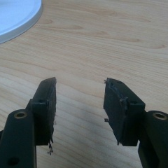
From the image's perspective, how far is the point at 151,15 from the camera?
0.273 meters

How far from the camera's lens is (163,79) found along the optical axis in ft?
0.608

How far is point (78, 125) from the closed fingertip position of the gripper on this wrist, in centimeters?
4.2

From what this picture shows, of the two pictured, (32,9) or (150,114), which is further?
(32,9)

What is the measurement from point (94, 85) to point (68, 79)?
0.030m

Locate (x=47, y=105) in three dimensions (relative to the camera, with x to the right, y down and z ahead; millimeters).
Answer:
(-18, 10, 73)

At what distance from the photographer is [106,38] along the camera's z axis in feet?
0.733

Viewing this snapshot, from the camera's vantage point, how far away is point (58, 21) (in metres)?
0.242

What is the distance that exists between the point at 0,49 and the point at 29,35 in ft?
0.148

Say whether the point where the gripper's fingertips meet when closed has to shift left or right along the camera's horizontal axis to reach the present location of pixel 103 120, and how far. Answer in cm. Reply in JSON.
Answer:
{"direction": "right", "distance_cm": 2.3}

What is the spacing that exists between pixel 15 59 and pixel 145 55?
0.550 ft

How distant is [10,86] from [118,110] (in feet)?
0.411

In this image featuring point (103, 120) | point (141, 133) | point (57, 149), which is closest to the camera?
point (141, 133)

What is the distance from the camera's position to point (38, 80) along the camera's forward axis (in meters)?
0.167

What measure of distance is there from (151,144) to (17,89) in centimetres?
13.6

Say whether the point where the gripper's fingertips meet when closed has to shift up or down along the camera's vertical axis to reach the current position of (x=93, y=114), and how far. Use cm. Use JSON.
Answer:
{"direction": "down", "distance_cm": 2.3}

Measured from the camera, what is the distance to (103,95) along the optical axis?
0.162 m

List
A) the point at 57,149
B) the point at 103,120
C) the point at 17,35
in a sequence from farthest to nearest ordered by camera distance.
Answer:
the point at 17,35 > the point at 103,120 > the point at 57,149

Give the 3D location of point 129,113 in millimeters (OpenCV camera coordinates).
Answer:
(21, 14, 75)

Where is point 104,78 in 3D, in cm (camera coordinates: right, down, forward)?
(2.3, -0.7, 17.8)

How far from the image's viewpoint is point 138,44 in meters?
0.221

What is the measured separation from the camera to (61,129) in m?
0.136

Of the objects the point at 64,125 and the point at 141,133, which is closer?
the point at 141,133

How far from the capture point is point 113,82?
3.76 inches

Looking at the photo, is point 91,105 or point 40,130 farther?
point 91,105

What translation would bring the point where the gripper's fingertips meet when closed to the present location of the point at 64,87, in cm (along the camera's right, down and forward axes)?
(-1.6, -0.2, 5.2)

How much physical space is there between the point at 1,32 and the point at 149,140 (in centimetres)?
21.4
